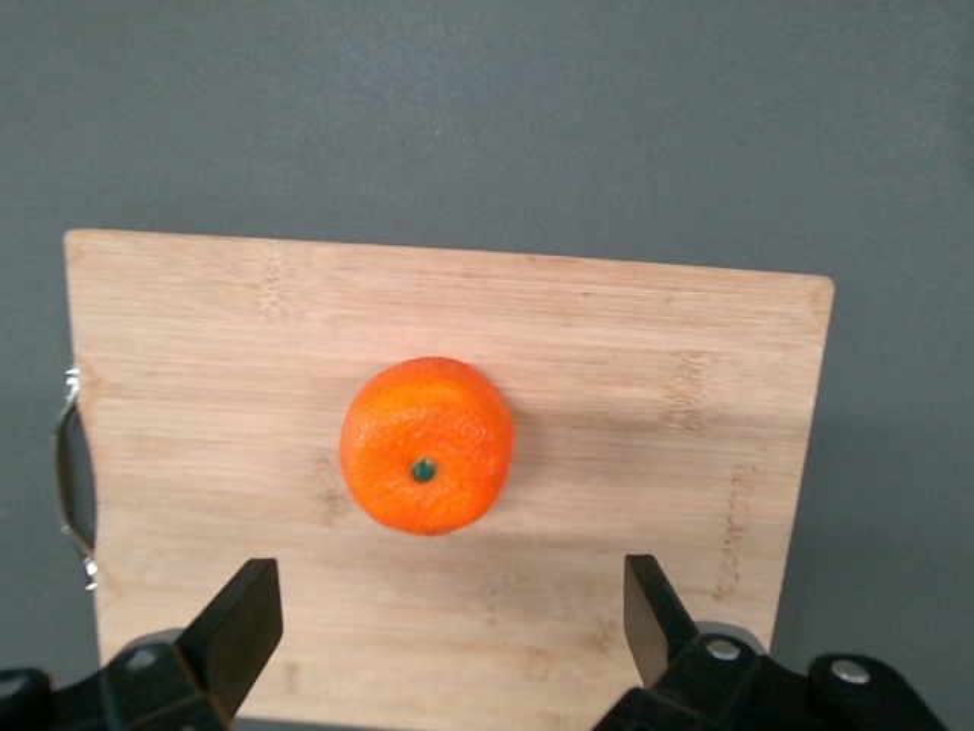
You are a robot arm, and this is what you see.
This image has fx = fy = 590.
A grasp on the orange near (428,430) requires a jaw opening of about 6.3 centimetres.
From the viewpoint of this photo, the board near (658,384) is 25.6 centimetres away.
The distance between the camera and the orange near (428,430) comes out to 20.7 centimetres.
